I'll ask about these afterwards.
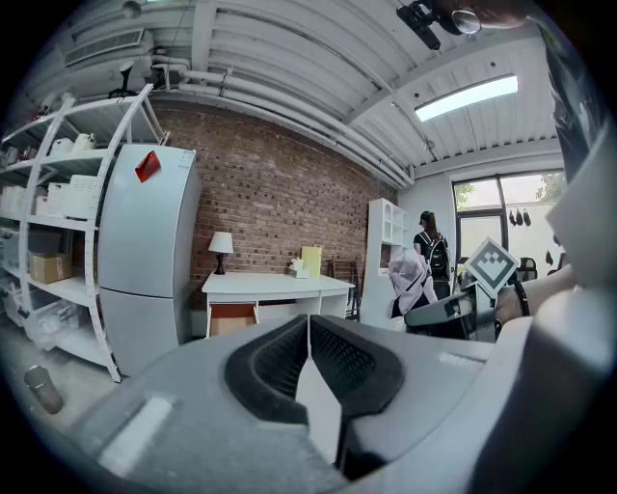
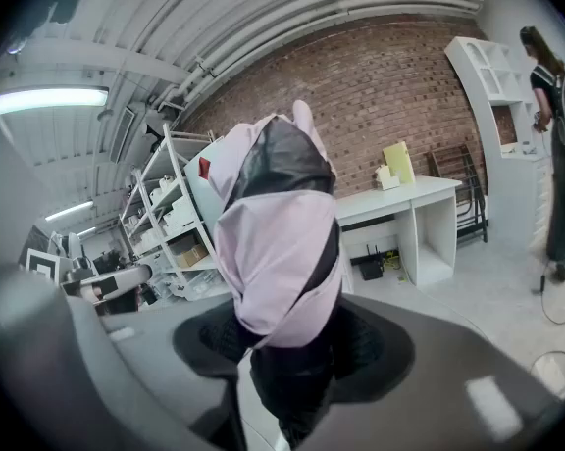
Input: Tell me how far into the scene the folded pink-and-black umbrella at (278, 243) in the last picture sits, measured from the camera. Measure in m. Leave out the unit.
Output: 0.06
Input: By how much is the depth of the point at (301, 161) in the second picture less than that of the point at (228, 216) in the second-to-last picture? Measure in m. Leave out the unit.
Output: 1.23
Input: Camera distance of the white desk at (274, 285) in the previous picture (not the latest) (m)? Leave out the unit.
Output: 1.08
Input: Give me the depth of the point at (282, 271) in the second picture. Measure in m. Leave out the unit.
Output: 0.06
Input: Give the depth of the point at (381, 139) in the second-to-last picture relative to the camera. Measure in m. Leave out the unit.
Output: 1.99
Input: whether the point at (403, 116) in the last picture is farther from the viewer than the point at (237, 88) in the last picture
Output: No
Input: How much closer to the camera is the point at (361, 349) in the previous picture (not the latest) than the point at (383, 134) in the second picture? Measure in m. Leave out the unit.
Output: 0.96
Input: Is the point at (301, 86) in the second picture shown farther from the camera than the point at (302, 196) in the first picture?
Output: No
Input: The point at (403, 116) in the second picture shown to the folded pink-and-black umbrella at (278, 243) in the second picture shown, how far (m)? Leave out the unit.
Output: 1.67
